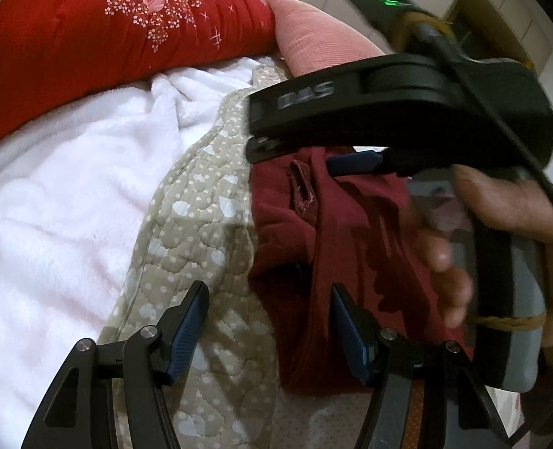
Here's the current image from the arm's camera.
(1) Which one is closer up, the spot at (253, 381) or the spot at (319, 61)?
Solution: spot at (253, 381)
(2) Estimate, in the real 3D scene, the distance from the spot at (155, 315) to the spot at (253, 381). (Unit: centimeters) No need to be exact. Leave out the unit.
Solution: 6
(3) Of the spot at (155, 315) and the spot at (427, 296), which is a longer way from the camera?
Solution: spot at (427, 296)
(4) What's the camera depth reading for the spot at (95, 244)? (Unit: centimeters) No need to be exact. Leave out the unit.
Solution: 10
